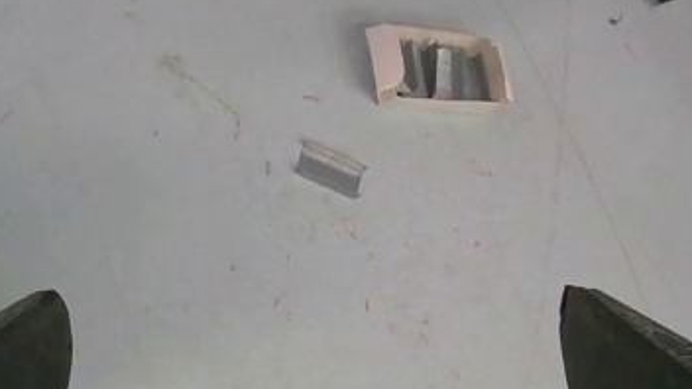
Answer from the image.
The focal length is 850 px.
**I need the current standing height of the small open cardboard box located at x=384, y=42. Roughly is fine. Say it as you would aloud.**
two centimetres

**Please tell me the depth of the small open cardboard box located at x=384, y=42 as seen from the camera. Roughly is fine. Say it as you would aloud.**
thirty-four centimetres

